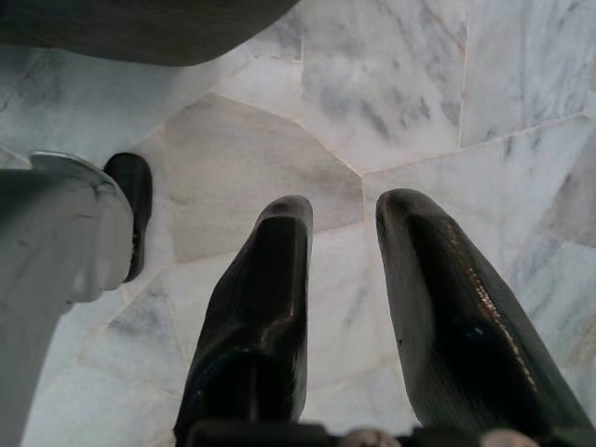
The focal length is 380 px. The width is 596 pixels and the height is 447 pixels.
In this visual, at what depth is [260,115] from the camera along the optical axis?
0.61 m

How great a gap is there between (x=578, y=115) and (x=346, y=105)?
1.933 ft

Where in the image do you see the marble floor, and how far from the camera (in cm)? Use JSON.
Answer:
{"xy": [410, 84], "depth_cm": 69.0}

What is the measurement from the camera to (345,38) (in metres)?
0.64

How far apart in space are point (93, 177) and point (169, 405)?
0.49 m

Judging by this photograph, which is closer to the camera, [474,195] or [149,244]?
[149,244]

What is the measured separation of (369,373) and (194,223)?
47.1cm

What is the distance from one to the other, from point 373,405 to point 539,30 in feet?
2.80

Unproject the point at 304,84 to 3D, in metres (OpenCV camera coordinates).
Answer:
(0.012, -0.225, 0.627)

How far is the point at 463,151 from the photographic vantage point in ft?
2.50

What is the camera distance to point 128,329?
0.61m

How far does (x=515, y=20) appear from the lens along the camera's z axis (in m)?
0.75

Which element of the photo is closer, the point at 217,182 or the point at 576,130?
the point at 217,182

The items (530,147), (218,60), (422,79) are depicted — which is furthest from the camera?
(530,147)

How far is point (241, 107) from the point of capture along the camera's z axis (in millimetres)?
603

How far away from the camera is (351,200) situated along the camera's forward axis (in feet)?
2.28

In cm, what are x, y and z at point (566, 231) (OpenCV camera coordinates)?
(65.0, 2.8, 90.7)

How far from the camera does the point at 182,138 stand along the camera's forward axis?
58.4cm
